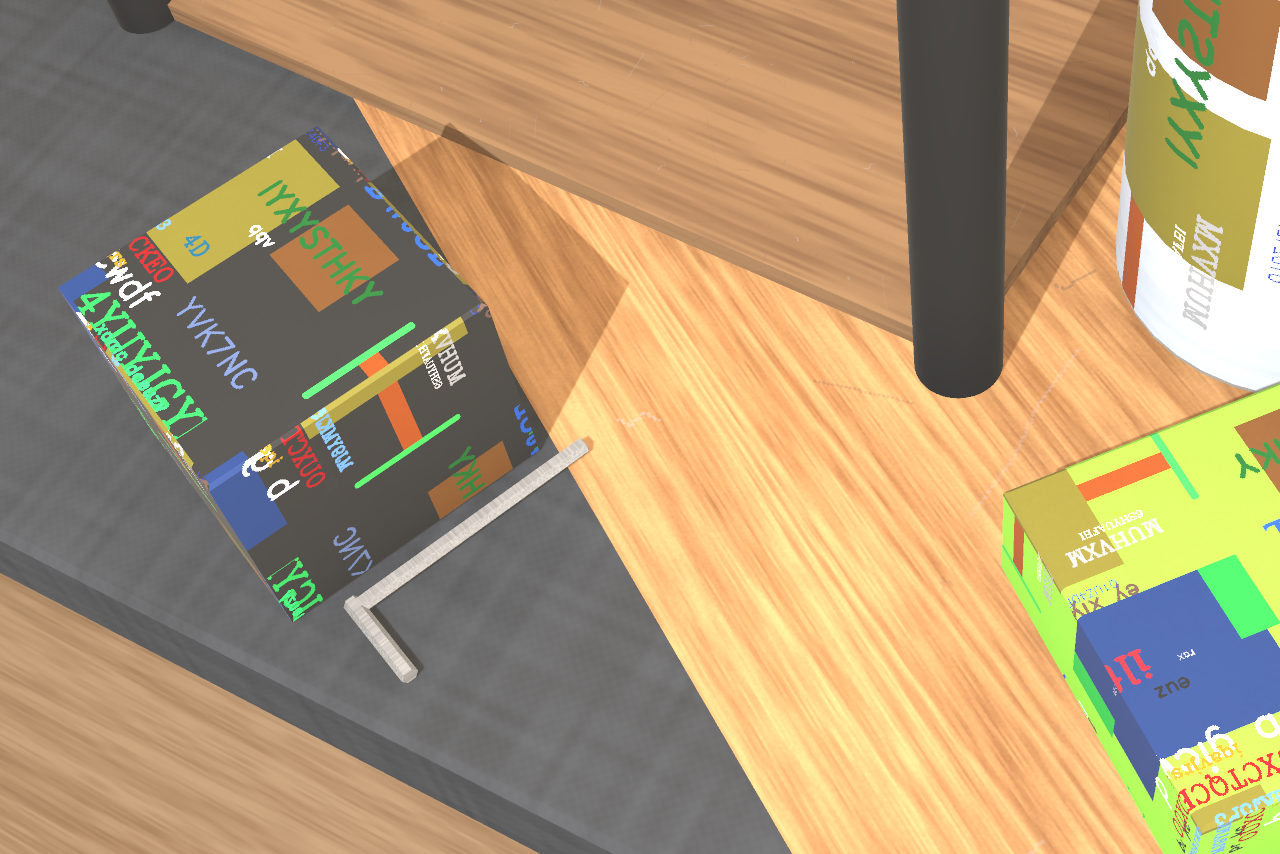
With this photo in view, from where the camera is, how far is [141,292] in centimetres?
36.2

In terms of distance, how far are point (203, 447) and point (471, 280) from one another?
3.85 inches

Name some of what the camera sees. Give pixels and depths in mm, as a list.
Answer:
- box (308, 367): 345 mm

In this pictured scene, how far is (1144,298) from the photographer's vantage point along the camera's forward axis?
0.37 metres

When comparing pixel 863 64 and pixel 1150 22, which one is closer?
pixel 1150 22

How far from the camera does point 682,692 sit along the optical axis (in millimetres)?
353

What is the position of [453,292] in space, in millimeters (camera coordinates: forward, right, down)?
(350, -35, -25)

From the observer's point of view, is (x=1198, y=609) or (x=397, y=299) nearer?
(x=1198, y=609)

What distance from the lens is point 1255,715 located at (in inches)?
11.91

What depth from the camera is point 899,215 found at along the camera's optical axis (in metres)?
0.40

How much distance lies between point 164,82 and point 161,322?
13.6 centimetres

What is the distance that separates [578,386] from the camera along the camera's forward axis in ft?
1.30

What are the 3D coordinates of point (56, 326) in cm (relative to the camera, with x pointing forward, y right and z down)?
(43.0, -13.6, -2.3)

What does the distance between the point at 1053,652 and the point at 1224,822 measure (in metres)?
0.06

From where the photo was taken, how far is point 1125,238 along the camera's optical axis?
0.37m

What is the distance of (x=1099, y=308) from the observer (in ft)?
1.27

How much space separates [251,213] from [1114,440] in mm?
178

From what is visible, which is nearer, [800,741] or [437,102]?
[800,741]
